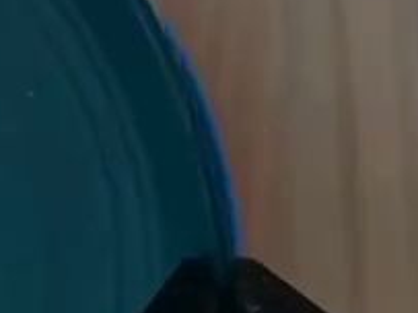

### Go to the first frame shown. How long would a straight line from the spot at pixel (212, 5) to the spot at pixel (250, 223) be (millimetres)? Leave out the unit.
69

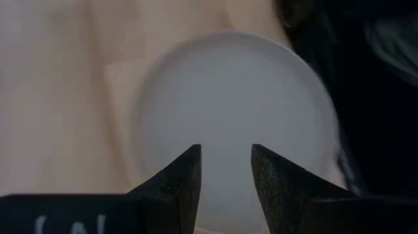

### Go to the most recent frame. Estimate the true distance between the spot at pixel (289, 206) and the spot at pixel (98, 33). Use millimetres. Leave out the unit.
234

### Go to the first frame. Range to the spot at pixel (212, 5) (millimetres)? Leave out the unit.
211

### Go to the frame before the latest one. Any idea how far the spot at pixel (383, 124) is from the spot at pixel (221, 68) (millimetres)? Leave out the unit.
52

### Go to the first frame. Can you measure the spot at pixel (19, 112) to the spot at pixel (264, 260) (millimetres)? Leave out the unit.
109

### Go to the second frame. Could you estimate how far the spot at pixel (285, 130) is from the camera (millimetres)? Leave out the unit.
213

